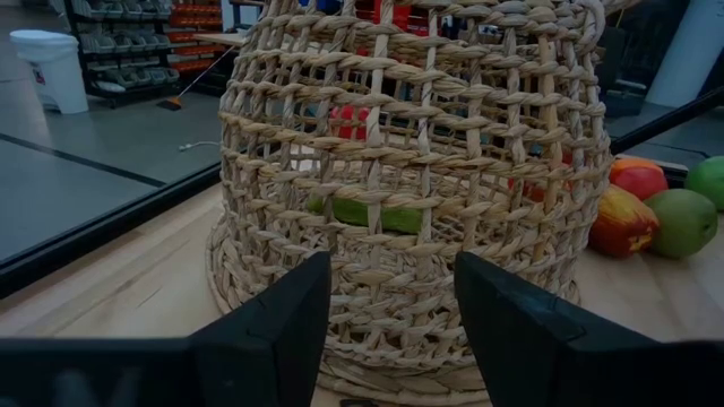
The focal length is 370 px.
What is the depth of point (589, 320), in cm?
6.6
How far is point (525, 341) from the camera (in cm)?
7.0
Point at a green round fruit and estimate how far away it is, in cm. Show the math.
Position in the image: (684, 209)
Opposite edges: (679, 188), (687, 256)
Apparent size = √((687 − 679)² + (256 − 188)²) = 68 px
Real size ≈ 8.0 cm
Depth = focal length × real size ÷ apparent size = 370 × 8.0 ÷ 68 = 43.5 cm
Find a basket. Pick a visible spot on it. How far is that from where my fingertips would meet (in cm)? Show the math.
Where the fingertips would meet: pixel (398, 270), depth ≈ 11.0 cm
Basket: pixel (493, 133), depth ≈ 19.3 cm
Forward = object depth − fingertip depth = 19.3 − 11.0 = 8.3 cm
Right of the fingertips ≈ 5.8 cm
Down from the fingertips ≈ -5.7 cm
Straight-line distance = √(forward² + right² + down²) = √(8.3² + 5.8² + (-5.7)²) = 11.6 cm
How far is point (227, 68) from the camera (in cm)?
460.7
